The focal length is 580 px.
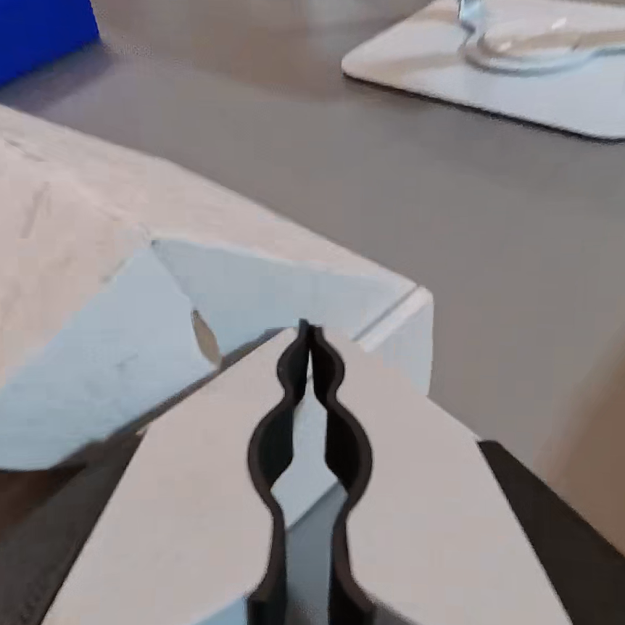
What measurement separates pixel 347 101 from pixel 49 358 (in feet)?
1.12

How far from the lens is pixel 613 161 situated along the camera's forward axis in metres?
0.32

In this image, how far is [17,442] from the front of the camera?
12.5 centimetres

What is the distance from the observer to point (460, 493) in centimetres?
8.2

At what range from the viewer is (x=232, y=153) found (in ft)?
1.26

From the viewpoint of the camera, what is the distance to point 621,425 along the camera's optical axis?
202 mm

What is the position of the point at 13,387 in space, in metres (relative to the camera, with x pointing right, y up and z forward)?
(-0.061, -0.016, 0.119)

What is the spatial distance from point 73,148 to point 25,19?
423 millimetres

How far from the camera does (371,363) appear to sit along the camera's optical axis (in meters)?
0.11

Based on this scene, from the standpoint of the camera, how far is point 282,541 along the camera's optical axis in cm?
7.5

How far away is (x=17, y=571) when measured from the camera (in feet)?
0.23

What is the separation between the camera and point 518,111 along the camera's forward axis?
36.4 cm

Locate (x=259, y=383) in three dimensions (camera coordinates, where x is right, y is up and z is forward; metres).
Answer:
(-0.010, -0.014, 0.108)

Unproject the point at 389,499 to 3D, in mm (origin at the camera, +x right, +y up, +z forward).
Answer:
(11, -27, 81)
